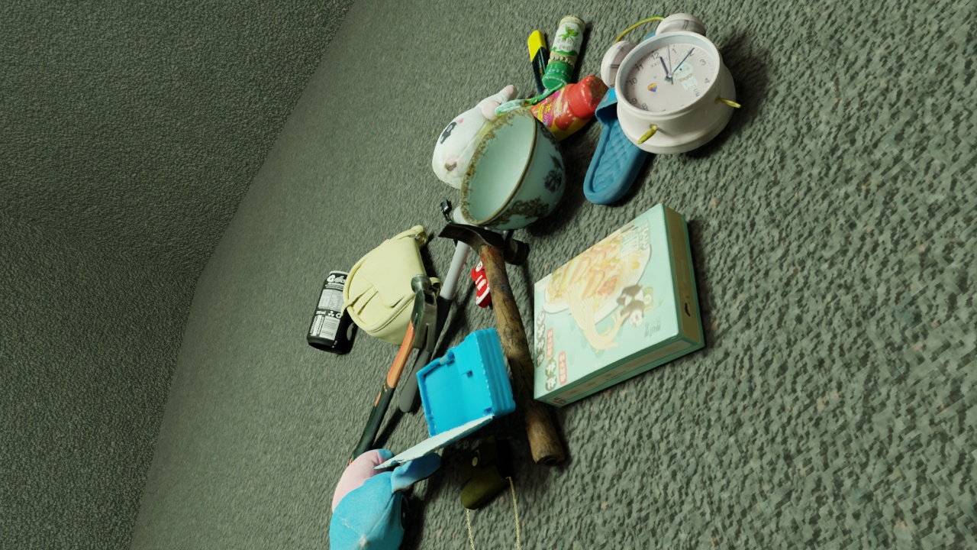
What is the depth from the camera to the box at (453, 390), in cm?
80.0
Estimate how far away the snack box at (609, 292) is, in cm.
70.2
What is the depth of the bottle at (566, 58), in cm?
99.7
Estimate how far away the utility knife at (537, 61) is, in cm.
107.4
